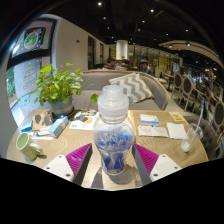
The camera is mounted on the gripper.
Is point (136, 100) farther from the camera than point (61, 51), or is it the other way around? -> point (61, 51)
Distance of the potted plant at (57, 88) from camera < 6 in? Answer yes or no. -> no
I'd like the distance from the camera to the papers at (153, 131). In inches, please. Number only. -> 14
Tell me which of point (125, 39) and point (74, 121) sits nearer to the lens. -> point (74, 121)
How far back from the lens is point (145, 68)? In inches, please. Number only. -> 87
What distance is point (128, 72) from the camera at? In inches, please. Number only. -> 51
